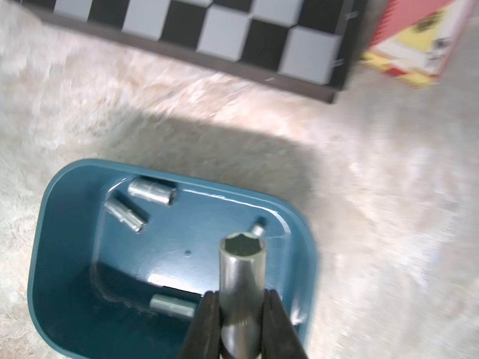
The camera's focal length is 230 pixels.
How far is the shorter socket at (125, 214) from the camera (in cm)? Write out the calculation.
Real size ≈ 5.3 cm
Edges: (105, 201), (144, 228)
Size in the image = √((144 − 105)² + (228 − 201)²) = 47 px
Depth = focal length × real size / size in the image = 230 × 5.3 / 47 = 25.9 cm
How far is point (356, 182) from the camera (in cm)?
23.4
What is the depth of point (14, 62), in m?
0.267
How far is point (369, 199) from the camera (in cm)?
23.3
